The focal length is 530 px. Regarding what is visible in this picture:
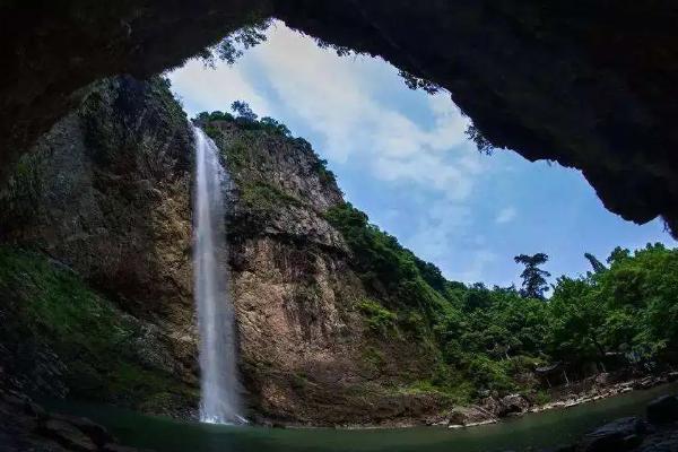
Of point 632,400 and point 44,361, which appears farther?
point 632,400

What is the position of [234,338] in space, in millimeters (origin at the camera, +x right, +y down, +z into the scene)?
(-5425, 5836, 27766)

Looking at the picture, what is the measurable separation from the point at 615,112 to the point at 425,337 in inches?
1080

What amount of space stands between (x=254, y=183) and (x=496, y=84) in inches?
1072

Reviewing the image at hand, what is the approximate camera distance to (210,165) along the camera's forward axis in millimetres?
35438

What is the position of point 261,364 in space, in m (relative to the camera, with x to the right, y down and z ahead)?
(-3.93, 7.02, 27.14)

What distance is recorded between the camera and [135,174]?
94.4 ft

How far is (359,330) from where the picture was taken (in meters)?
33.0

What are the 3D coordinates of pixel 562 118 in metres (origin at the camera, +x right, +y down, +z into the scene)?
(4.99, -2.41, 11.96)

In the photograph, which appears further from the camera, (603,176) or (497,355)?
(497,355)

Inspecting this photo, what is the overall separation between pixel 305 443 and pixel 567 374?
26.7 meters

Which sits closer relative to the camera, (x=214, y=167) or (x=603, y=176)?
(x=603, y=176)

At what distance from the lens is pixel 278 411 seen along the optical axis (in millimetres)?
24859

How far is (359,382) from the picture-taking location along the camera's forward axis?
2900 centimetres

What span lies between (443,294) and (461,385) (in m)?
26.8

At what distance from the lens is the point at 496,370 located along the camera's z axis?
113 ft

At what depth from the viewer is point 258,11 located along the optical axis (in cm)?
1315

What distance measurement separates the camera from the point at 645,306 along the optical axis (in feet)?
113

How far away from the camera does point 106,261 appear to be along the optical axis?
83.1ft

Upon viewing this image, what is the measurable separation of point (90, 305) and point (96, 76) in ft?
42.6

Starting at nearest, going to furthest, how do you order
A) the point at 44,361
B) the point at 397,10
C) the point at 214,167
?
the point at 397,10 → the point at 44,361 → the point at 214,167

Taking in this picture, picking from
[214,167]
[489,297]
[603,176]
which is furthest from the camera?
[489,297]

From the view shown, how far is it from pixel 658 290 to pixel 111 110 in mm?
30809
